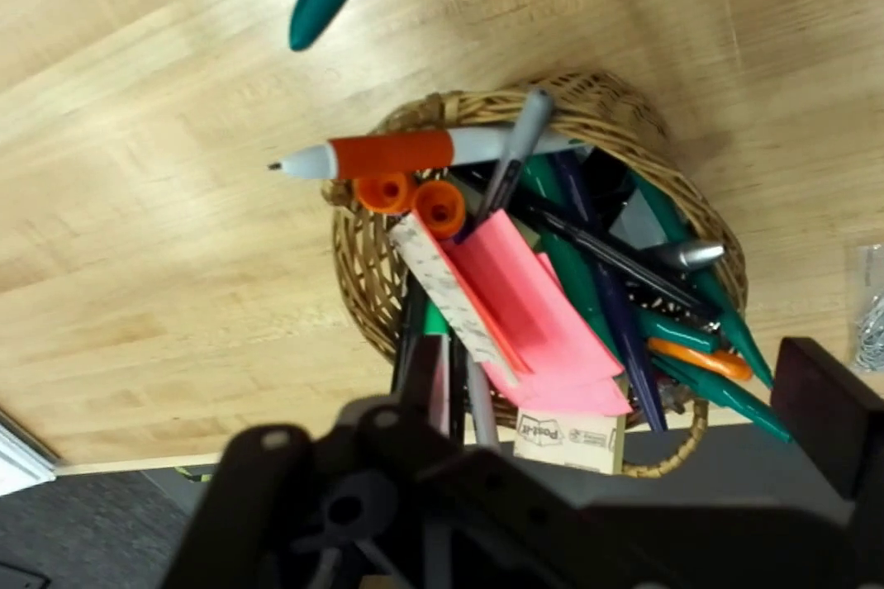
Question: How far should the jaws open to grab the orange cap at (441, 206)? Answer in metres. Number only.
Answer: 0.018

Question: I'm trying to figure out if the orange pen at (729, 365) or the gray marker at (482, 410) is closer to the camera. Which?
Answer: orange pen

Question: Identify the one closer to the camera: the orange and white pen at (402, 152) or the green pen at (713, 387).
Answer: orange and white pen

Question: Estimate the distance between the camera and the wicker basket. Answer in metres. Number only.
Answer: 0.244

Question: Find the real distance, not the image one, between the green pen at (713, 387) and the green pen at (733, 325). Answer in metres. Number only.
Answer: 0.039

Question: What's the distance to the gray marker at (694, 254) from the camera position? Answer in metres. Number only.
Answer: 0.213

